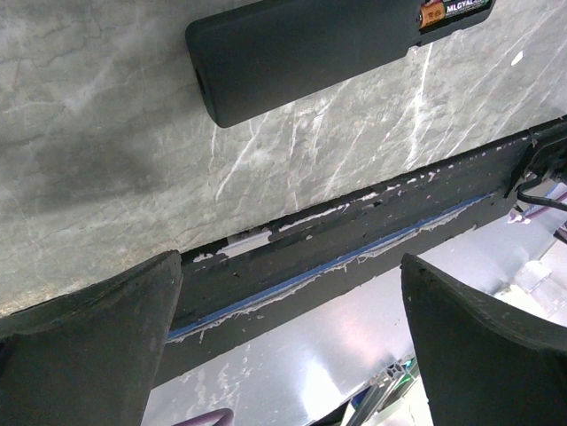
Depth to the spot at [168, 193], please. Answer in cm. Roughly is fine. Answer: 17 cm
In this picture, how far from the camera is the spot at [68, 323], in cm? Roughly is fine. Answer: 8 cm
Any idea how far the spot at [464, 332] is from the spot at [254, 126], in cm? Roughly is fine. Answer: 12 cm
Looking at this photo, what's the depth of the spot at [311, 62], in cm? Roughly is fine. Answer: 15 cm
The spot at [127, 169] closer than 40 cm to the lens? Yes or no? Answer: yes
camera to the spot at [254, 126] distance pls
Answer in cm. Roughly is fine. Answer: 17 cm
